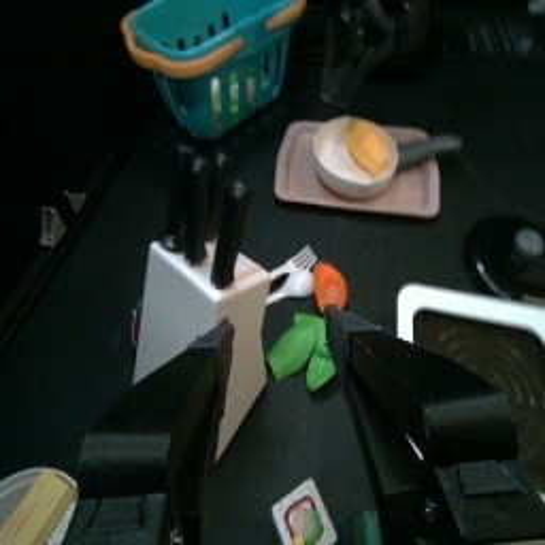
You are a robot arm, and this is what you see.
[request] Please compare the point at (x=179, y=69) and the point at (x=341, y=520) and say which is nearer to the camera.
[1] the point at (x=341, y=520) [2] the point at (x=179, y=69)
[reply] [1]
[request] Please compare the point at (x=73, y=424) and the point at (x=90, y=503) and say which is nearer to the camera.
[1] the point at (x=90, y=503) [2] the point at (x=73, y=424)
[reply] [1]
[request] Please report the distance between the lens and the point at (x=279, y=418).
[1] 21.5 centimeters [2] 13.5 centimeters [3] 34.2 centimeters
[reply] [3]
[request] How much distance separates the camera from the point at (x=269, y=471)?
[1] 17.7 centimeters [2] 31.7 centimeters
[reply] [2]
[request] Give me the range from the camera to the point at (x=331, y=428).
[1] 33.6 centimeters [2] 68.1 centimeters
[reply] [1]
